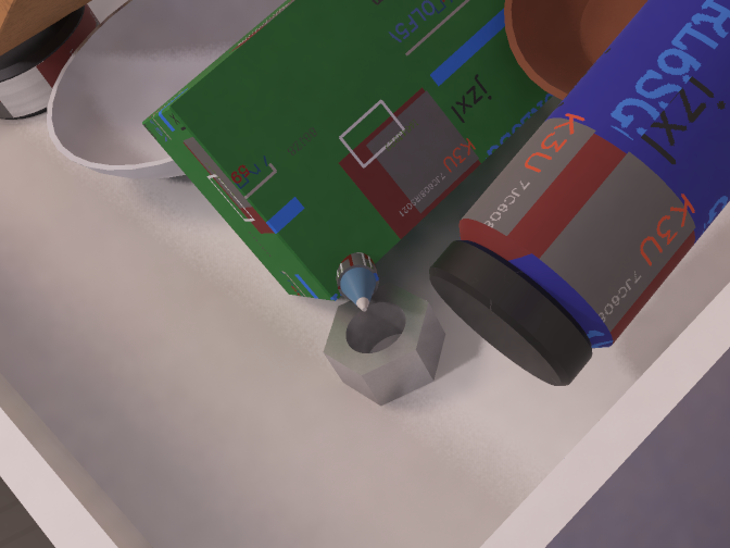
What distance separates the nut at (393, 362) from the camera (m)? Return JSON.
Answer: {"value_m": 0.435}
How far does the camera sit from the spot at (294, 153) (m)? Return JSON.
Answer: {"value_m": 0.444}
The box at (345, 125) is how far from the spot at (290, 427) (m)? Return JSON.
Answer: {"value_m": 0.118}
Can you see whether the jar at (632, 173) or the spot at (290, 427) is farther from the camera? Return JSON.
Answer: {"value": "spot at (290, 427)"}
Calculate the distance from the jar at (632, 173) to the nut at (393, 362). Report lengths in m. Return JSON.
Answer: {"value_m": 0.126}
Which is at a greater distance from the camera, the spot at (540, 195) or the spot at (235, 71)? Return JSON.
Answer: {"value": "spot at (235, 71)"}
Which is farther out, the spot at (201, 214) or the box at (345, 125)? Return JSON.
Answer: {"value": "spot at (201, 214)"}
